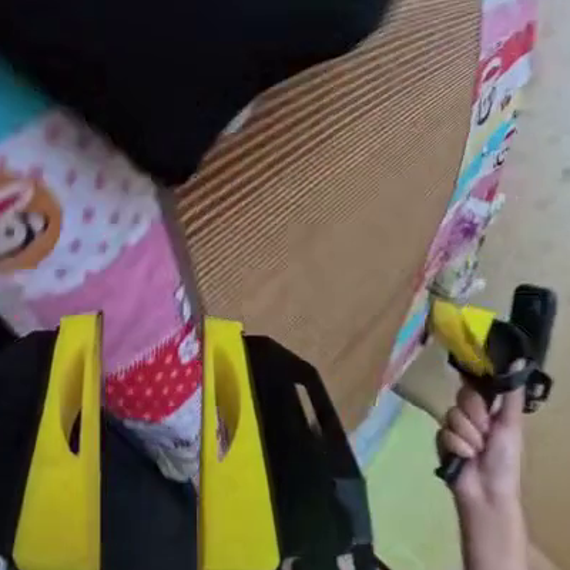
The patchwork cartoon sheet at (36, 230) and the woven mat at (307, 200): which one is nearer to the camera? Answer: patchwork cartoon sheet
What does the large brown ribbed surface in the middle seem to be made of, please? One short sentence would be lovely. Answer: It seems to be made of thin strips of bamboo or wood.
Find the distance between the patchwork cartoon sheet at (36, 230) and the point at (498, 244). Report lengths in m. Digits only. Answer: 1.930
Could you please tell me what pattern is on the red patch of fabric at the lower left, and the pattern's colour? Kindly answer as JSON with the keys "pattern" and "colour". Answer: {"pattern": "polka dots", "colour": "white"}
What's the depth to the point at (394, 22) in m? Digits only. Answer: 0.463
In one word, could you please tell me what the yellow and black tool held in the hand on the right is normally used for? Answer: Gripping
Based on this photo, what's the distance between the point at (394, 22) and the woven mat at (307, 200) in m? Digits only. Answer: 0.266
